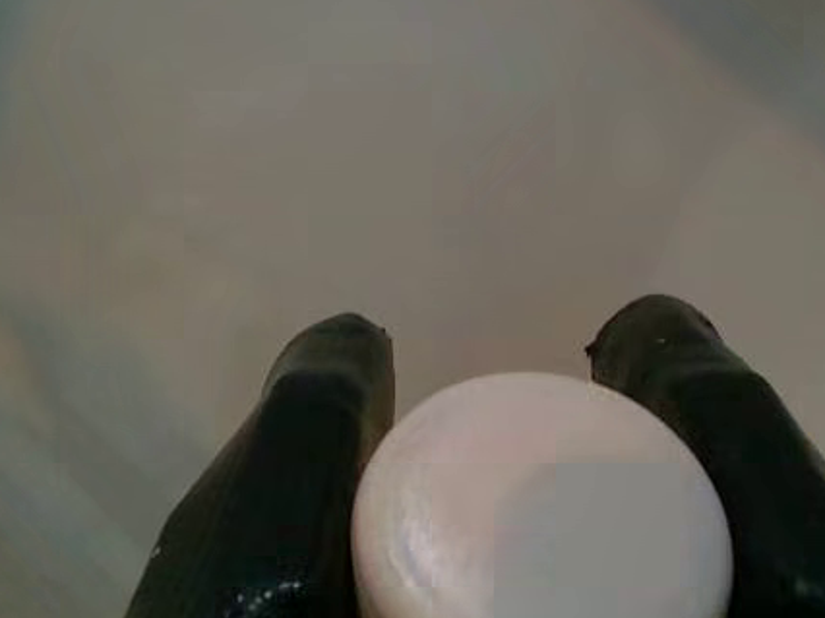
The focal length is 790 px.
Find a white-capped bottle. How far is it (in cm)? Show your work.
Position in the image: (541, 553)
Endpoints: (355, 572), (731, 572)
Size in the image = 731 - 355 = 376 px
True size ≈ 2.9 cm
Depth = focal length × true size / size in the image = 790 × 2.9 / 376 = 6.1 cm
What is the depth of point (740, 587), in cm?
6.0
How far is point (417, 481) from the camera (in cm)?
6.2
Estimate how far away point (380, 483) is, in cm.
6.3
